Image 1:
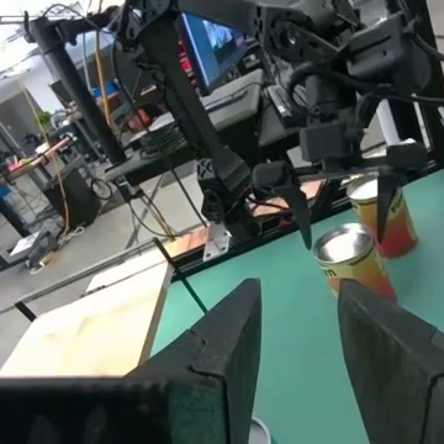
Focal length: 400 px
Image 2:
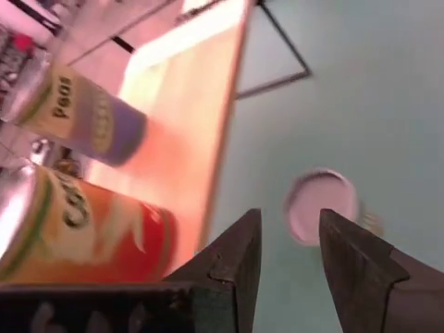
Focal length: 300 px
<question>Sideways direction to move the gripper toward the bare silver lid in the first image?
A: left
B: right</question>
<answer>B: right</answer>
